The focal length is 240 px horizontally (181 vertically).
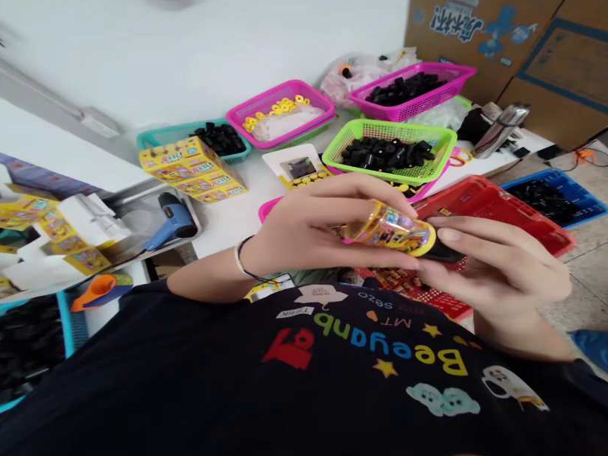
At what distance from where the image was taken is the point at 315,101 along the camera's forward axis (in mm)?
870

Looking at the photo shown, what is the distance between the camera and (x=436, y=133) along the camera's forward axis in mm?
672

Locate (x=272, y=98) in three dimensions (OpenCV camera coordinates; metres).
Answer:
(-0.117, -0.661, 0.907)

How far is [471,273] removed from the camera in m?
0.156

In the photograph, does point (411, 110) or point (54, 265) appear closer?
point (411, 110)

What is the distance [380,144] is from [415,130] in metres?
0.123

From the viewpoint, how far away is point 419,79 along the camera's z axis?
72.1 centimetres

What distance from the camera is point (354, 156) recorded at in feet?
2.269

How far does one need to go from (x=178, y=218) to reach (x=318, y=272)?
715 mm

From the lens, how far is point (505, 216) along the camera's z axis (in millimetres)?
700

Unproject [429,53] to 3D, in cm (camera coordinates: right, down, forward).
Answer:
(46.4, -84.9, 77.0)

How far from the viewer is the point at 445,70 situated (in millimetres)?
708

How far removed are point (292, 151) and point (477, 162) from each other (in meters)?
0.639

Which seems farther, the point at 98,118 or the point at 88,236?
the point at 88,236

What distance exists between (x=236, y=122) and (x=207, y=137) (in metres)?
0.153

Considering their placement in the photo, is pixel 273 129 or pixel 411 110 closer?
pixel 411 110

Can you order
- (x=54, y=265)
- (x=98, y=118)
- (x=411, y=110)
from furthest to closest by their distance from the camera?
(x=54, y=265) → (x=98, y=118) → (x=411, y=110)

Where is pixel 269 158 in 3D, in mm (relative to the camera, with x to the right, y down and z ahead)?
(-102, -279, 730)

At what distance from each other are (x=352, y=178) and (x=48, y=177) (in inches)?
47.85

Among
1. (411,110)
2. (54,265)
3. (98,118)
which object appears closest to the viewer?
(411,110)

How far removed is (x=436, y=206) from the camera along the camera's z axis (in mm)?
945

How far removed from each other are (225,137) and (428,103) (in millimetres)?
738

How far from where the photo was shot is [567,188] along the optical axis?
1.025m
